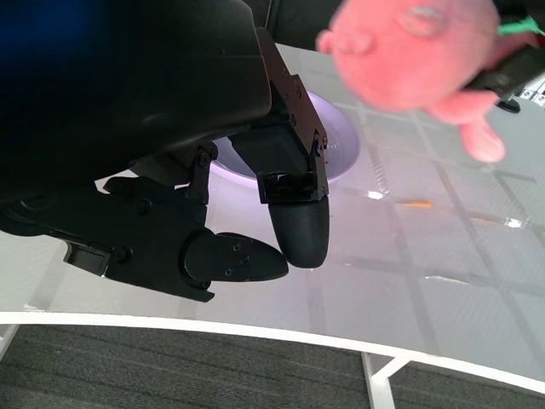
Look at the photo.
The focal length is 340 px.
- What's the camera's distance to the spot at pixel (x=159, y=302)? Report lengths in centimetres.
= 21.6
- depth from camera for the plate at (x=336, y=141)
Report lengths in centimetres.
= 37.0
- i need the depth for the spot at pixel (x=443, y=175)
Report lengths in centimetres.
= 40.8
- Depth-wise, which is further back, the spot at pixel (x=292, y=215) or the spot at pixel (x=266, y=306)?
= spot at pixel (x=266, y=306)
